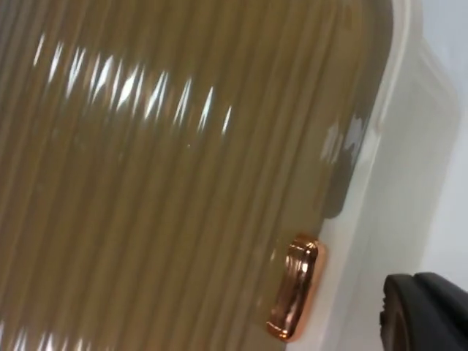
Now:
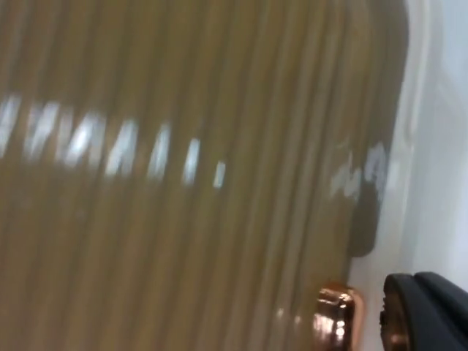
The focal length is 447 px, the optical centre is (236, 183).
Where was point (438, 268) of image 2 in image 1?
[398, 232]
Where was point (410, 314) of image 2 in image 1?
on the gripper
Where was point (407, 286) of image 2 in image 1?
on the gripper
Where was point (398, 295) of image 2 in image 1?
on the gripper
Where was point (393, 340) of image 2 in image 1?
on the gripper
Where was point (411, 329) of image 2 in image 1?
on the gripper
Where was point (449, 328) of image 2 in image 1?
on the gripper
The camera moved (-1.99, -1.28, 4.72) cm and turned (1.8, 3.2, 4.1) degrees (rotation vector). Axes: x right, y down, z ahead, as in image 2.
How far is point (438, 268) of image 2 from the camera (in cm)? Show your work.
In image 1: (398, 232)
Lens distortion: small
With the camera's turn undone = (398, 232) rotated by (-1.8, -3.2, -4.1) degrees = (374, 235)
Disparity in x = 374 - 438 = -64 px
Pixels from centre = 374 - 236 = 138 px
Depth = (focal length × move right - pixels from centre × move ahead) / disparity = (447 × (-1.99) - 138 × 4.72) / (-64) = (-889.53 - 651.36) / (-64) = -1540.89 / (-64) = 24.1 cm
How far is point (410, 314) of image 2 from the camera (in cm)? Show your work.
In image 1: it moves with the camera, so can't triangulate
Estimated depth ≈ 9.5 cm
